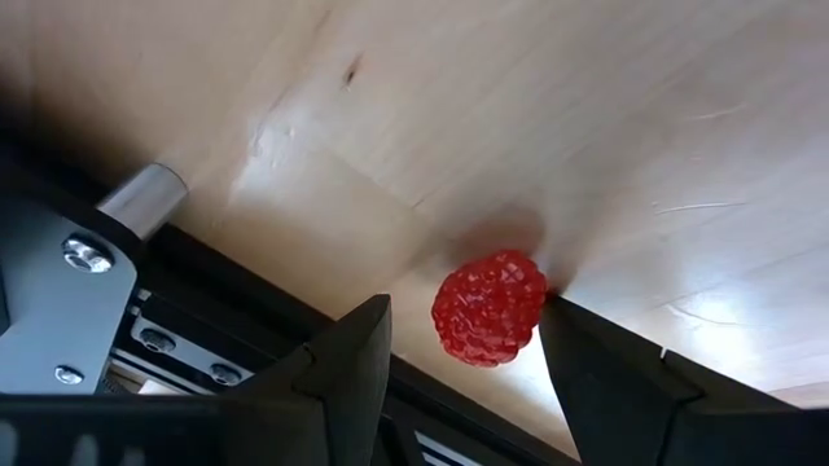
(1) gripper to the black frame rail move?? left right up down fwd back
Report lengths in millimeters.
Solution: 58 millimetres to the left; 3 millimetres up; 8 millimetres forward.
(2) Which direction, left or right, aligns the end effector with the berry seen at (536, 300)?
Solution: Right.
(3) Estimate the camera's range to the berry. Report lengths in millimeters.
Solution: About 94 millimetres.
